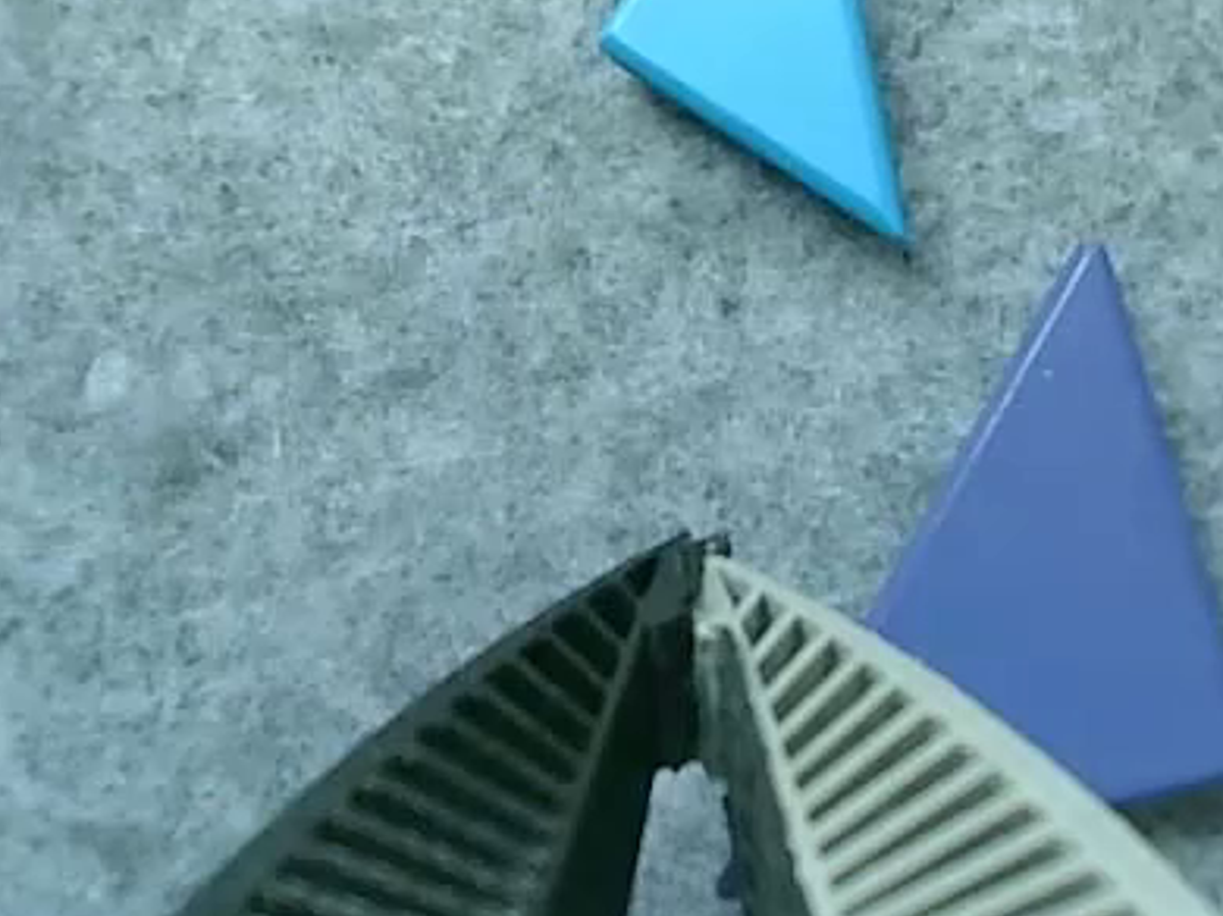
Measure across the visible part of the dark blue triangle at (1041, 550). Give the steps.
Physical size ≈ 2.7 cm
Endpoints: (875, 603), (1186, 505)
Size in the image = √((1186 - 875)² + (603 - 505)²) = 326 px
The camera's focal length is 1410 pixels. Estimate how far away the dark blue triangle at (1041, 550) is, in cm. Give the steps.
Distance = focal length × physical size / size in the image = 1410 × 2.7 / 326 = 11.7 cm
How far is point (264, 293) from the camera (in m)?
0.15
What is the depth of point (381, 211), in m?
0.14
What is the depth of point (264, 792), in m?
0.14
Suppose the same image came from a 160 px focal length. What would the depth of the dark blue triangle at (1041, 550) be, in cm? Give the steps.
Distance = focal length × physical size / size in the image = 160 × 2.7 / 326 = 1.3 cm
